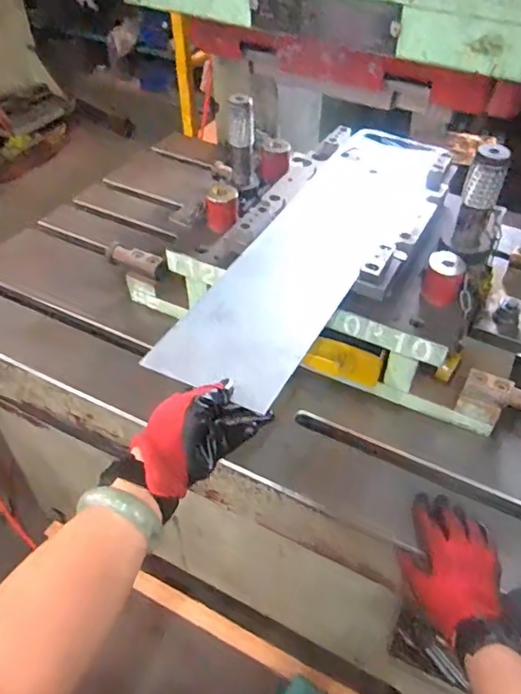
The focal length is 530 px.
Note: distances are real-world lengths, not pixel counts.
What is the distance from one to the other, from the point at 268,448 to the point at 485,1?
1.841ft

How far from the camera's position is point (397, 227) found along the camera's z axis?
2.555 feet

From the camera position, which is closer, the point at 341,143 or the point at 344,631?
the point at 341,143

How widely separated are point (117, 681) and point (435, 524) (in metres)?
1.051

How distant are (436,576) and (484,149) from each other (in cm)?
53.9

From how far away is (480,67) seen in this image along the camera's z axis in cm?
46.2

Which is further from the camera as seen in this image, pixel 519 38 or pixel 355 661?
pixel 355 661

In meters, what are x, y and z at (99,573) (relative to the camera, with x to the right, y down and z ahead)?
(-0.114, 0.163, 0.375)

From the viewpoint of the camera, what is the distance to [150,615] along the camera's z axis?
1334mm

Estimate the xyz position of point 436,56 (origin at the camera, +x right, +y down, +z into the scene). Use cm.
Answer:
(15.6, -25.5, 47.3)

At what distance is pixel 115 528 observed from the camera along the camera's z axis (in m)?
0.400

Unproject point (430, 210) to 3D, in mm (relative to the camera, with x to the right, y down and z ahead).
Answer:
(262, -208, 810)

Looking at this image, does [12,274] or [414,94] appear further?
[12,274]

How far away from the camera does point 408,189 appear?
851mm

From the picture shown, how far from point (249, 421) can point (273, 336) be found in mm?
124

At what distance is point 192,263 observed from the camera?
31.82 inches

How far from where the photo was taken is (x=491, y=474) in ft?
2.432

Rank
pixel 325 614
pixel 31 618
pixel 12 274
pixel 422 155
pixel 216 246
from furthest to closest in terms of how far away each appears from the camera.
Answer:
pixel 325 614 → pixel 12 274 → pixel 422 155 → pixel 216 246 → pixel 31 618

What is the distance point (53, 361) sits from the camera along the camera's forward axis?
37.58 inches

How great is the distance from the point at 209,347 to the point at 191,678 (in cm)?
105.3

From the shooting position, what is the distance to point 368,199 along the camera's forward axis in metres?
0.833

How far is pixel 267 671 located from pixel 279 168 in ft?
3.737

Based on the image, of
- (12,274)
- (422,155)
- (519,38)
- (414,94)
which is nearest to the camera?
(519,38)
